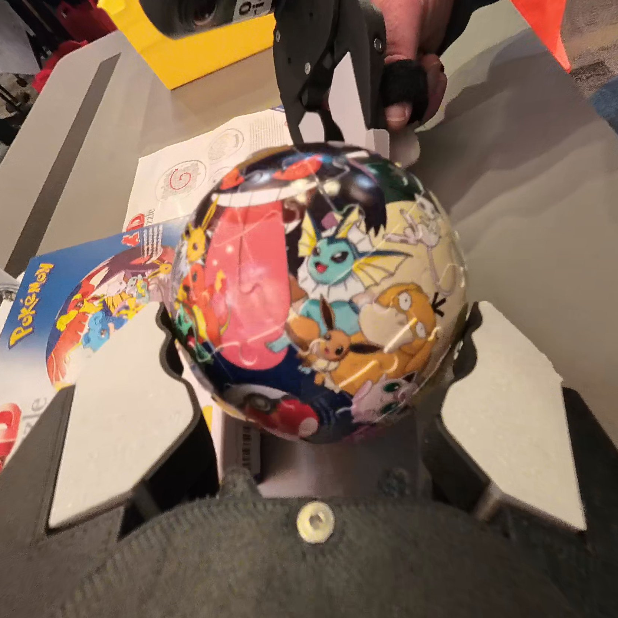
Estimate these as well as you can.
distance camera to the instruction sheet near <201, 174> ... 34.0 cm.
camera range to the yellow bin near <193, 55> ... 41.1 cm.
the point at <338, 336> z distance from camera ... 8.3 cm.
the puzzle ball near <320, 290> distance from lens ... 8.2 cm.
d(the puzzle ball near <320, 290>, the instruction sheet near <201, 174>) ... 32.1 cm.
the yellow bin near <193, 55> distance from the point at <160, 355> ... 48.8 cm.
